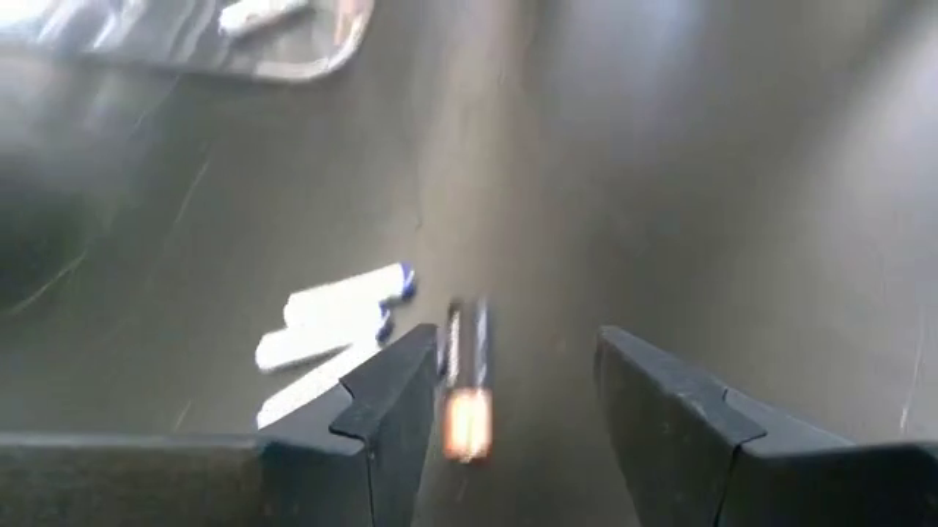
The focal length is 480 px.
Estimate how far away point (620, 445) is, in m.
0.09
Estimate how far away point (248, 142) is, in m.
0.19
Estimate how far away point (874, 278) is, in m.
0.17
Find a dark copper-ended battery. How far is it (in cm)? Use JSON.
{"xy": [468, 384], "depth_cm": 15.3}
